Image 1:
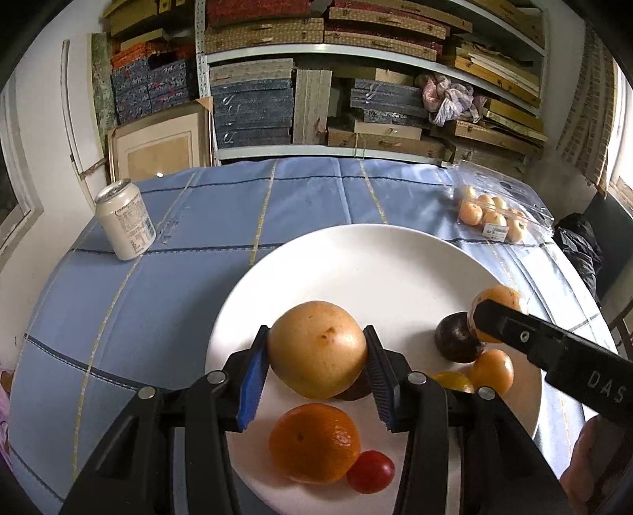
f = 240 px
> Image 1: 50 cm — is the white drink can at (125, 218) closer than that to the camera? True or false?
True.
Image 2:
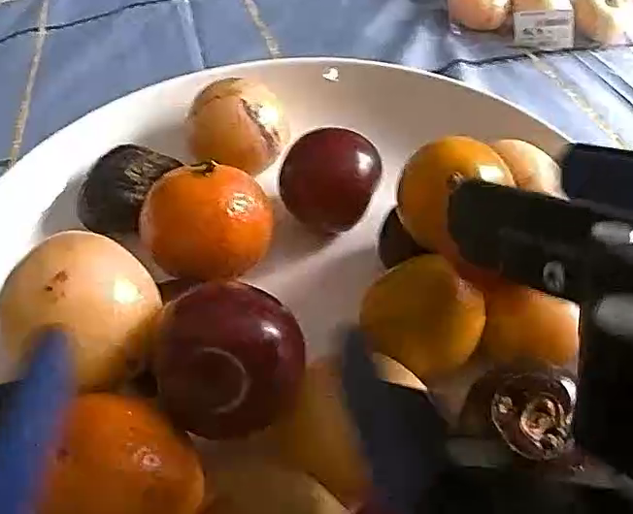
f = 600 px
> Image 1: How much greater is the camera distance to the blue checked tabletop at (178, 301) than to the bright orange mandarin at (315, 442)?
11.2 cm.
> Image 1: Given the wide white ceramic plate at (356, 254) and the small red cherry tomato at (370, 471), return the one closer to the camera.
The small red cherry tomato.
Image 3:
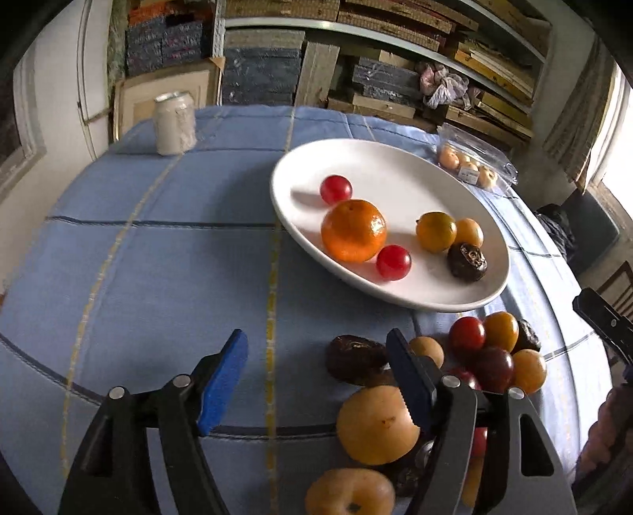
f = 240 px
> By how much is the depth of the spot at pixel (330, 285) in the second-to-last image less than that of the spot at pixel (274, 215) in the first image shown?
8.3 cm.
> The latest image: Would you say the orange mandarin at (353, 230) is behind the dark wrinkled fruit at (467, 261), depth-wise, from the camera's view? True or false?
False.
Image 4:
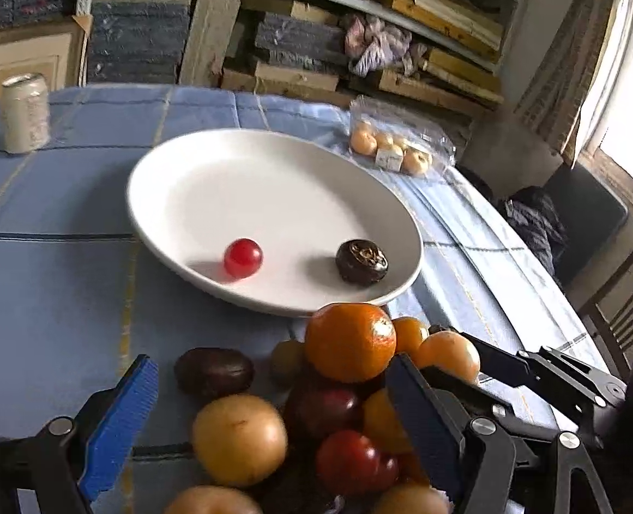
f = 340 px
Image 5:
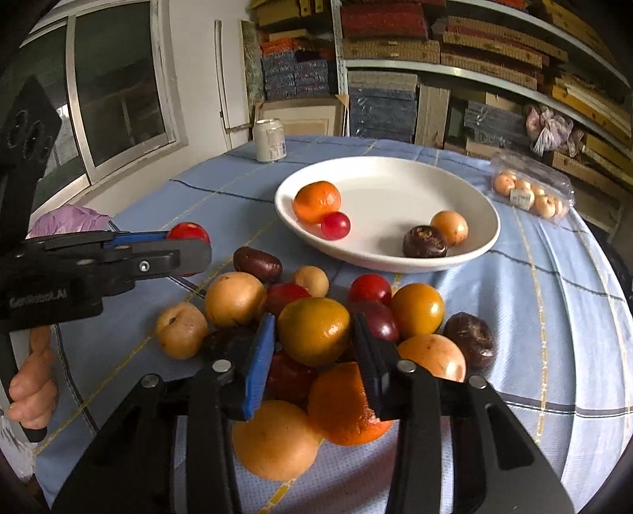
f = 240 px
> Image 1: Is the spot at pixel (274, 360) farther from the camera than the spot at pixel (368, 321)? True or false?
False.
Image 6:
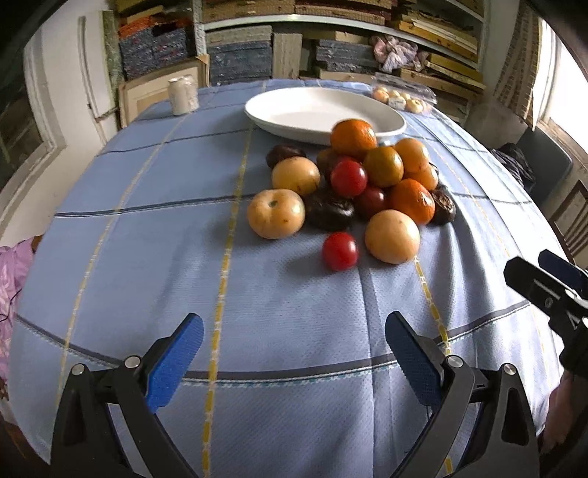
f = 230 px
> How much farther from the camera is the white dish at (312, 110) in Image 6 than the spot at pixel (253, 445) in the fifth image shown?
26.7 cm.
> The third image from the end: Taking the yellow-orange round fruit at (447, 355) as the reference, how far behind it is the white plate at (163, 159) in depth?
10.6 cm.
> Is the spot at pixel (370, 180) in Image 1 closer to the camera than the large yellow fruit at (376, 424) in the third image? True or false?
False.
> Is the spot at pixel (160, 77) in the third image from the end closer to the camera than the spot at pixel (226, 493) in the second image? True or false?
False.
